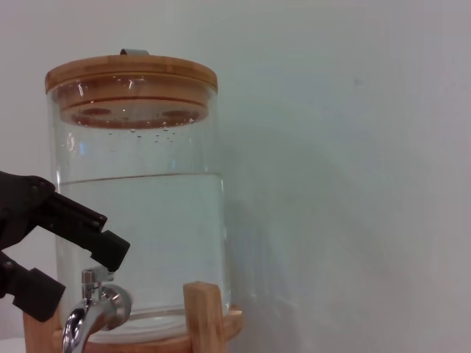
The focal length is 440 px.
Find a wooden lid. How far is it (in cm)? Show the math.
Pixel: (131, 73)
Endpoints: (45, 90), (217, 90)
Span in pixels = 217 - 45 = 172 px
True span: about 14.5 cm
Depth = focal length * true span / span in pixels = 440 * 14.5 / 172 = 37.1 cm
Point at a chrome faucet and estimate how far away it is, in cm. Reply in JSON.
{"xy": [93, 311], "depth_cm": 31.6}
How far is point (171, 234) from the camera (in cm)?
35.8
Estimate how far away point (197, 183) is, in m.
0.38
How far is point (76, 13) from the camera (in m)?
0.66
